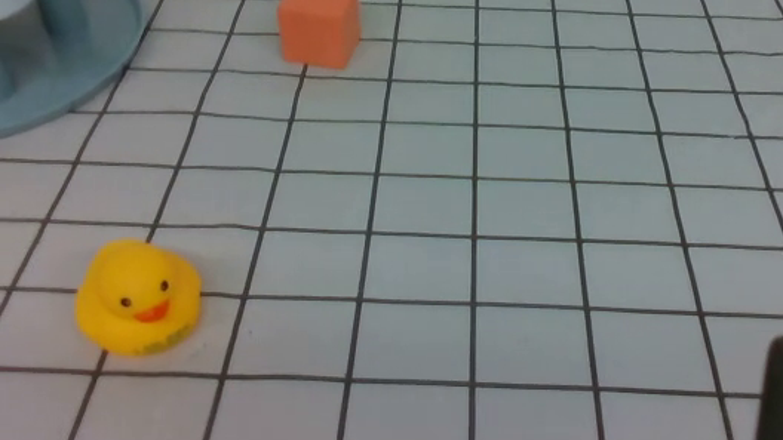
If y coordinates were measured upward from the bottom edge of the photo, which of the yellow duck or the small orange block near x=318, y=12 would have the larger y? the small orange block
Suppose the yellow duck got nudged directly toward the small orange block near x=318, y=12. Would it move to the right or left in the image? right
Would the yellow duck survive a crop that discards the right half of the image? yes
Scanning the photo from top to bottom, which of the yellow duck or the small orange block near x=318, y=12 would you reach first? the small orange block
